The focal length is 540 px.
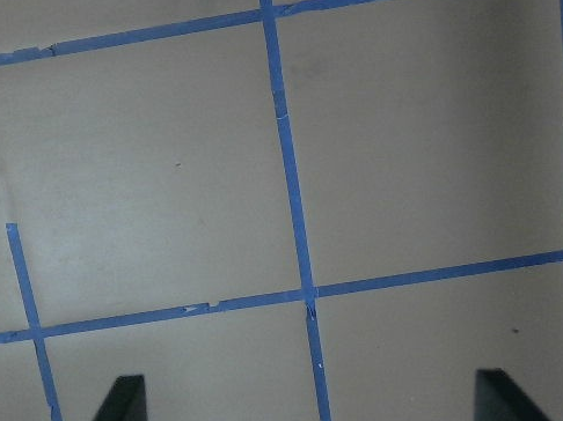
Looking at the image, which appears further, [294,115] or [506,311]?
[506,311]

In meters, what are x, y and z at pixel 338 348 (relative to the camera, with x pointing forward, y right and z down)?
(0.487, 0.051, 0.123)

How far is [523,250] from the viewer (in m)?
0.471

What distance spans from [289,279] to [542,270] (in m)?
0.219

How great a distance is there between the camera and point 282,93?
17.42 inches

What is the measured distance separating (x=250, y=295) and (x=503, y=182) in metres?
0.236

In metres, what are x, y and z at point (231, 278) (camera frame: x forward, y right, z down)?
(0.473, -0.044, 0.059)

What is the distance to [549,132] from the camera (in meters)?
0.451

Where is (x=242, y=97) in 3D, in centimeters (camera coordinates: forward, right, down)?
(44.3, -3.2, -9.4)

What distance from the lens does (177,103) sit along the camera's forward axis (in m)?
0.443

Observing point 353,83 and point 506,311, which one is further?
point 506,311

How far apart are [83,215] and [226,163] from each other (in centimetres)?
13.1

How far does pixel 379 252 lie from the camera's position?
0.470 metres

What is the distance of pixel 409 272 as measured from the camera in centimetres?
47.4

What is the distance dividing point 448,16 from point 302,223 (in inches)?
8.13

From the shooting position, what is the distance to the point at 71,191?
45.6cm

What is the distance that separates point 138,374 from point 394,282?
24.3cm

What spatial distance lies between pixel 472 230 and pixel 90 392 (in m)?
0.369

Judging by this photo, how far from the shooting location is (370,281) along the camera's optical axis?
475 millimetres

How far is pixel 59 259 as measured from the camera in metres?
0.468

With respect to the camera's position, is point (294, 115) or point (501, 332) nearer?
point (294, 115)
